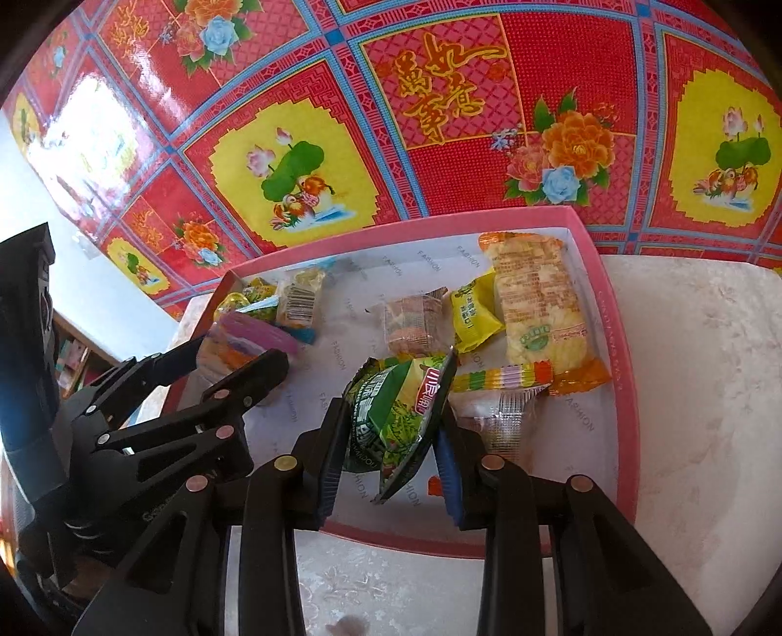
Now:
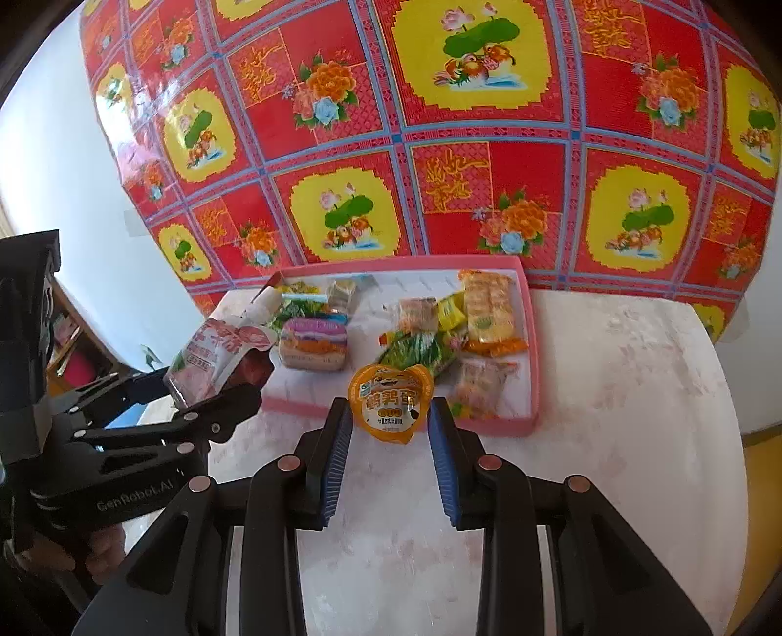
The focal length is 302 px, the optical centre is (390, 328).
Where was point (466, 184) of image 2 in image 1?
[472, 90]
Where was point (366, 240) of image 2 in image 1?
[328, 209]
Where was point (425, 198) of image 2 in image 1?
[405, 124]
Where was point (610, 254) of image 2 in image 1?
[698, 202]
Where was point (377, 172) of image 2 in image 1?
[315, 99]
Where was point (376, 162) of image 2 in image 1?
[311, 84]
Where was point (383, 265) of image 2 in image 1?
[359, 240]
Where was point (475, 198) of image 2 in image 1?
[491, 113]
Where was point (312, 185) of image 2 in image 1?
[232, 146]
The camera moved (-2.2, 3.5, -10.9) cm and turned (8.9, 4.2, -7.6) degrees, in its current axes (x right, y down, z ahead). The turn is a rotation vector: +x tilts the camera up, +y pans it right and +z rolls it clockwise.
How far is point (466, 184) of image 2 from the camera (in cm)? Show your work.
Same point in image 1: (472, 90)
Lens distortion: too large to triangulate
Depth by eye ≈ 23.3 cm
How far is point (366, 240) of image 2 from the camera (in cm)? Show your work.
Same point in image 1: (328, 209)
Lens distortion: too large to triangulate
Depth by eye ≈ 30.6 cm
